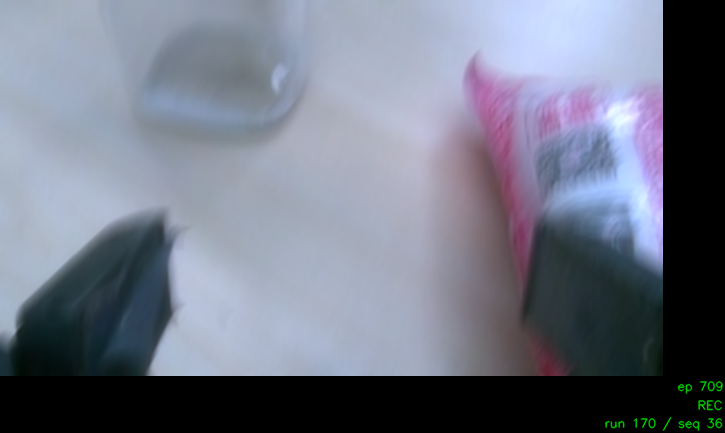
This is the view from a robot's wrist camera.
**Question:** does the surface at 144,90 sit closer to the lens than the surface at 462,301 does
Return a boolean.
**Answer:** false

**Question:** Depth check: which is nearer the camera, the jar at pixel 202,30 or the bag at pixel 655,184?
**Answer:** the bag

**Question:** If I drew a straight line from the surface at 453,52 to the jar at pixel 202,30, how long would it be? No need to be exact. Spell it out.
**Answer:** one hundred twenty-four millimetres

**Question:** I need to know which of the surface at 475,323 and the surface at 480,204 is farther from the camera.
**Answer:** the surface at 480,204

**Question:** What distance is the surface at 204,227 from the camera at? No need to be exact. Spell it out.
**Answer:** one hundred seventy-six millimetres

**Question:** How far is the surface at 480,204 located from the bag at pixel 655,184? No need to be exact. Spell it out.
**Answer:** sixty-nine millimetres

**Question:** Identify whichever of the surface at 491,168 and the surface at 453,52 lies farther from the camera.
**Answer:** the surface at 453,52

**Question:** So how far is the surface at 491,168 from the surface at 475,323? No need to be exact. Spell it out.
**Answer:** seventy-one millimetres

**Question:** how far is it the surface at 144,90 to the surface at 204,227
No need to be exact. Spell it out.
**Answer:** seventy-nine millimetres

